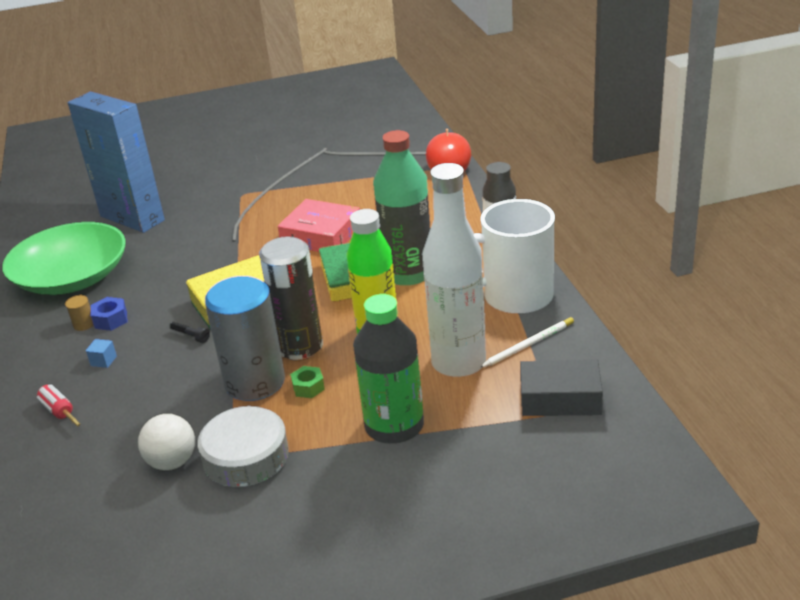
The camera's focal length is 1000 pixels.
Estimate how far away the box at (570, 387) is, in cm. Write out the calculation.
Real size: about 7.9 cm
Edges: (521, 388), (601, 387)
Apparent size = sqrt((601 - 521)^2 + (388 - 387)^2) = 80 px
Distance = focal length * real size / apparent size = 1000 * 7.9 / 80 = 98.8 cm
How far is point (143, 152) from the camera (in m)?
1.347
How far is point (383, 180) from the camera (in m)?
1.159
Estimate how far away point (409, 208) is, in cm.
116.7
